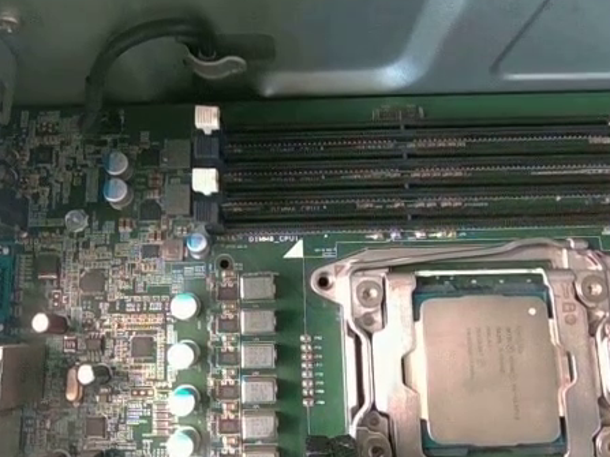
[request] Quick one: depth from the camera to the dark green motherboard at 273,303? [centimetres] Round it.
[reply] 17 cm, roughly.
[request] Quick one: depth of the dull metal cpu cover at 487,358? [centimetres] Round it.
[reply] 16 cm, roughly.
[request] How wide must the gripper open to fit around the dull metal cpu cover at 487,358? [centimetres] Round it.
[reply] Probably around 4 cm.
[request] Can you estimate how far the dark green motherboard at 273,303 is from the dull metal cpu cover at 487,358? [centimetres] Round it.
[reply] I'd say 7 cm.
